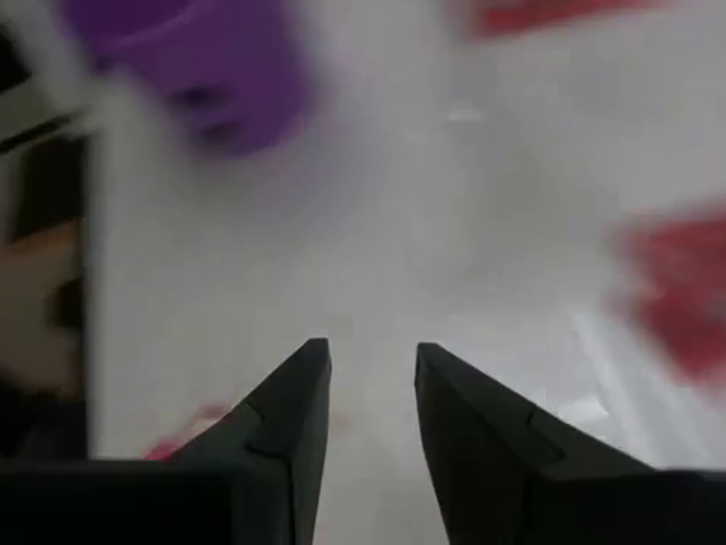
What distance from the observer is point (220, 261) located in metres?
0.31

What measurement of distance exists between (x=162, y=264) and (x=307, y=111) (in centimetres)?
14.3

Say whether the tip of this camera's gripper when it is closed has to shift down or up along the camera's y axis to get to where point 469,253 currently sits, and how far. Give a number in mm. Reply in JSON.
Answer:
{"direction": "up", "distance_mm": 29}

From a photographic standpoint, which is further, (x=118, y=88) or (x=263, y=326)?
(x=118, y=88)

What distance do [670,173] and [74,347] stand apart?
365 mm

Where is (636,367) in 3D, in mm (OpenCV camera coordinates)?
(123, 43, 229)

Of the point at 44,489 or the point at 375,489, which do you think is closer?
the point at 44,489

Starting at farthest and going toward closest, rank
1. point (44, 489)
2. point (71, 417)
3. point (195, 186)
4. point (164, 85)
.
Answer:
1. point (195, 186)
2. point (71, 417)
3. point (164, 85)
4. point (44, 489)

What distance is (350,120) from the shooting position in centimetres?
32.5

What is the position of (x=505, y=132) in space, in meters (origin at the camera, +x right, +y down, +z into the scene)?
(0.083, -0.081, 0.292)

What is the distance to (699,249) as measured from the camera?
9.41 inches

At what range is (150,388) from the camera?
0.935ft

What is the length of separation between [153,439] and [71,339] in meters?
0.10

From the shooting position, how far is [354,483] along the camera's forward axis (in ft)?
0.78

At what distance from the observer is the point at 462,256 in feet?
0.88

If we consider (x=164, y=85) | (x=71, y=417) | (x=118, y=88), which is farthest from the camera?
(x=118, y=88)

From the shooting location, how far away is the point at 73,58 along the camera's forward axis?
39.6 centimetres

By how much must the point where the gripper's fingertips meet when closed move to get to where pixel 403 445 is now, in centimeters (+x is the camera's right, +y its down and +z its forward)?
(1.6, 6.5, 13.0)

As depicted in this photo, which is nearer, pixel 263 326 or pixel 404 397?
pixel 404 397

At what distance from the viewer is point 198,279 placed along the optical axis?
306 mm

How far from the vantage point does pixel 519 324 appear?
0.815 feet

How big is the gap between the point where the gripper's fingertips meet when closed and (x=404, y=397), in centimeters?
14.6

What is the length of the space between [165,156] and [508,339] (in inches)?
10.66

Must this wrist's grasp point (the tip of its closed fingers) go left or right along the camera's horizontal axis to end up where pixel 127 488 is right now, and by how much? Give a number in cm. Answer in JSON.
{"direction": "left", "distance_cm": 2.0}

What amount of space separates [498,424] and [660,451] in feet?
0.61

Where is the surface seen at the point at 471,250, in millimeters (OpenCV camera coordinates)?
(58, -12, 270)

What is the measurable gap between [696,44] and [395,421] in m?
0.26
